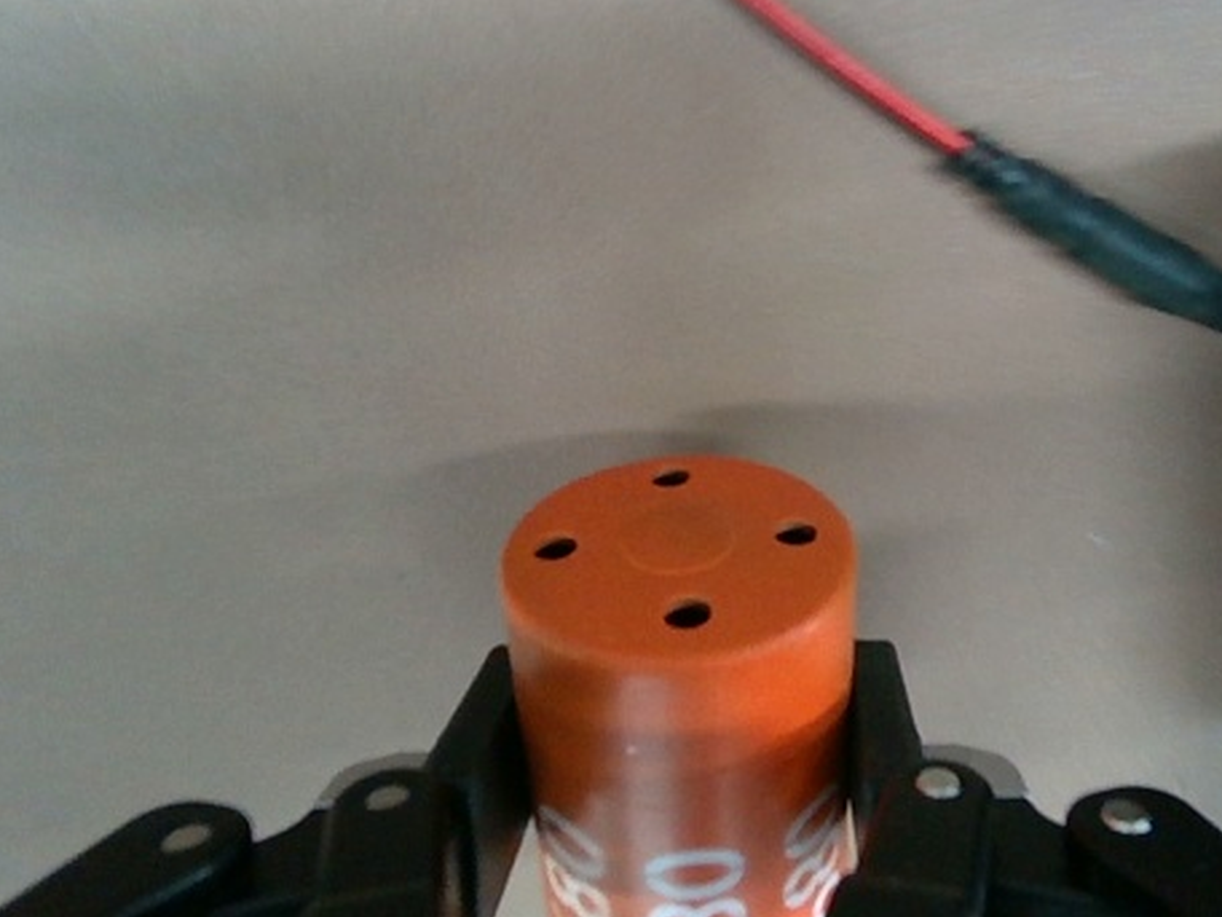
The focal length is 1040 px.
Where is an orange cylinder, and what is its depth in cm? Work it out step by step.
Location: (682, 591)
Endpoints: (515, 697), (848, 697)
Size in the image = 848 - 515 = 333 px
Actual size ≈ 4.3 cm
Distance from the camera = focal length * actual size / size in the image = 1040 * 4.3 / 333 = 13.4 cm
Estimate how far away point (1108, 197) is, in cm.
16.1
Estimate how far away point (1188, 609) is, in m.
0.191
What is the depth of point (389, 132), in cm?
14.9
